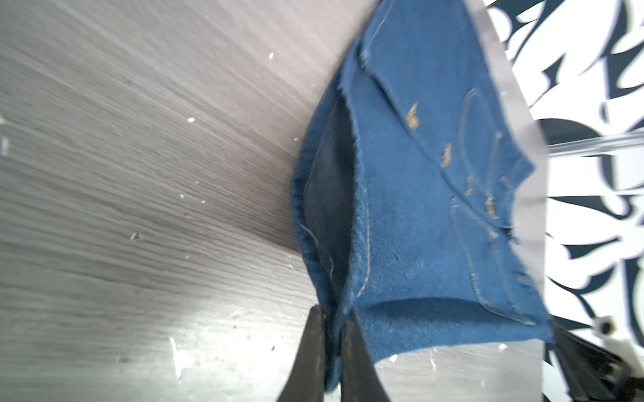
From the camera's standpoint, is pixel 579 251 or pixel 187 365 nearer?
pixel 187 365

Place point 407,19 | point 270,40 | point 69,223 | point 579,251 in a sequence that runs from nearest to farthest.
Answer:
1. point 69,223
2. point 270,40
3. point 407,19
4. point 579,251

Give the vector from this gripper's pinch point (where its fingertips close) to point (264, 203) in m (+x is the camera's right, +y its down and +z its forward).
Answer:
(-0.044, -0.044, 0.062)

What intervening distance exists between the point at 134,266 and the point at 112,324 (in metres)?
0.03

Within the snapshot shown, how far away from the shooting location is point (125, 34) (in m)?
0.12

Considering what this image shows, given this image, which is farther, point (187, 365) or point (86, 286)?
point (187, 365)

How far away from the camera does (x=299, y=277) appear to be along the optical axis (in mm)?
168

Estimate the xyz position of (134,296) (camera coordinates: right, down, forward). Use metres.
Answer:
(-0.098, 0.049, 0.114)

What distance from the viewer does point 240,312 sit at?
0.14 meters

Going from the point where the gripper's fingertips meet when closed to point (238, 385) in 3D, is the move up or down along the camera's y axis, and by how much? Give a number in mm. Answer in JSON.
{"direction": "down", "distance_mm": 61}

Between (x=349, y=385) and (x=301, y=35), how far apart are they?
0.21 metres

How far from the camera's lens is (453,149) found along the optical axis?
0.28 meters

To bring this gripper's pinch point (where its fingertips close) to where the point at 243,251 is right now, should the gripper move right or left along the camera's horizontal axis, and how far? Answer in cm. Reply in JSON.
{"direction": "left", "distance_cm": 5.5}

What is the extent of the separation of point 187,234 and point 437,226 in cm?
21.8

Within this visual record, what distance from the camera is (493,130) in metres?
0.39

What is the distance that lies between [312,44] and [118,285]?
0.646 ft

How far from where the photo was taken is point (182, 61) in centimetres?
13.2

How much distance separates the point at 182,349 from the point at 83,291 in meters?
0.05

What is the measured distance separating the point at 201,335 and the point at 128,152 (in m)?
0.10

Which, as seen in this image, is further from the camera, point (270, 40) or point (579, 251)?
point (579, 251)

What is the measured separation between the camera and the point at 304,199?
16.8 cm

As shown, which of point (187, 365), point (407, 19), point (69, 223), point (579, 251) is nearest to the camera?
point (69, 223)

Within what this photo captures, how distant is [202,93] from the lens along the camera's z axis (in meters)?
0.14

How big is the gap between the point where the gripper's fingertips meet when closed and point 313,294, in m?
0.08

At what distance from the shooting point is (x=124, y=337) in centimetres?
11.1

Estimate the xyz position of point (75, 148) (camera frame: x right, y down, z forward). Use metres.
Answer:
(-0.118, -0.019, 0.105)

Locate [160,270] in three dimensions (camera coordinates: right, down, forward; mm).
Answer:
(-90, 39, 120)
